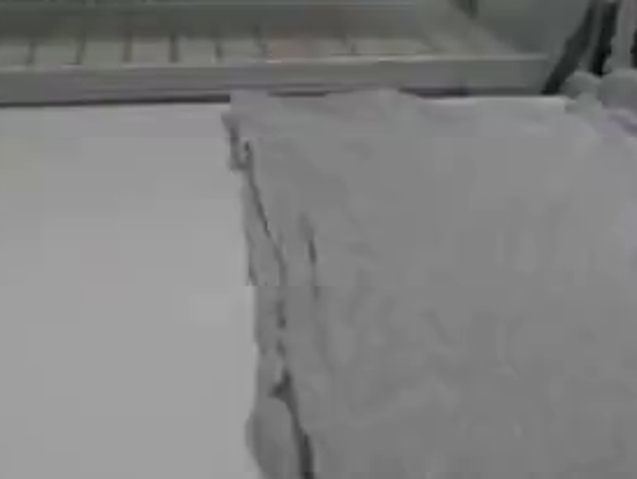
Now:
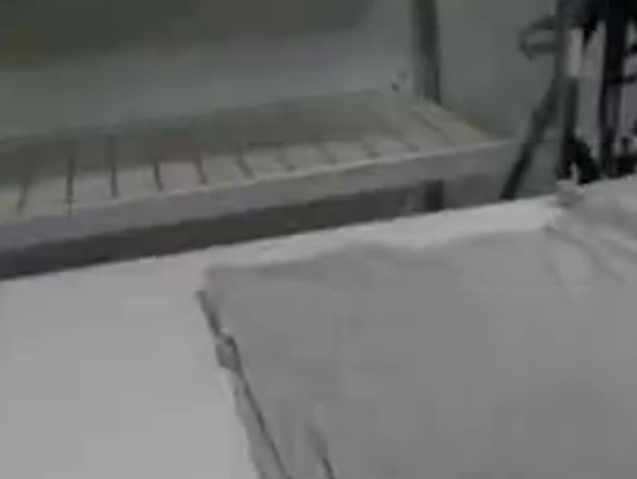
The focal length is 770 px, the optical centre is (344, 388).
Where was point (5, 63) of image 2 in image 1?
out of view
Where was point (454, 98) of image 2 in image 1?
[489, 15]
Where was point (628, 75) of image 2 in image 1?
out of view
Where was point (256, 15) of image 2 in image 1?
out of view
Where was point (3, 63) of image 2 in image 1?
out of view
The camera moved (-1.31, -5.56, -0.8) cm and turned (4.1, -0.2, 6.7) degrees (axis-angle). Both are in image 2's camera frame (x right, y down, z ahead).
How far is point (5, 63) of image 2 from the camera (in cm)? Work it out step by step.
Same point in image 1: out of view, so can't triangulate
Depth: about 116.3 cm
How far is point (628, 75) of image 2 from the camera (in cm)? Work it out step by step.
Same point in image 1: out of view, so can't triangulate
Depth: about 113.5 cm
